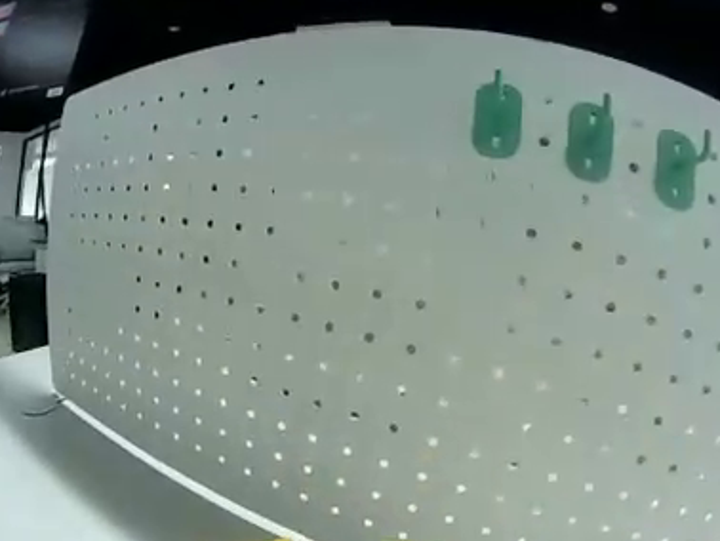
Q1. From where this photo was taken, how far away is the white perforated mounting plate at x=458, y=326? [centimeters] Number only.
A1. 21.4

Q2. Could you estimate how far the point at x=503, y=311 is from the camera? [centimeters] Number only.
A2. 20.5

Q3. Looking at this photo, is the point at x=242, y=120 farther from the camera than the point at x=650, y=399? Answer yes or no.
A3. yes

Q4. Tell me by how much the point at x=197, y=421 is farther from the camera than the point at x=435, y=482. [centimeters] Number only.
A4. 6.7

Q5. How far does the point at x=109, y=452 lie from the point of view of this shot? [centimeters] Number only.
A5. 31.3

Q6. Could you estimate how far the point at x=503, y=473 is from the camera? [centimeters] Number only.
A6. 20.4

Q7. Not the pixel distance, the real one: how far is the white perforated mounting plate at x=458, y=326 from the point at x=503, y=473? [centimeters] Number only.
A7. 9.2

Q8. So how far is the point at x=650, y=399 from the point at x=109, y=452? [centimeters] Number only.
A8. 45.0

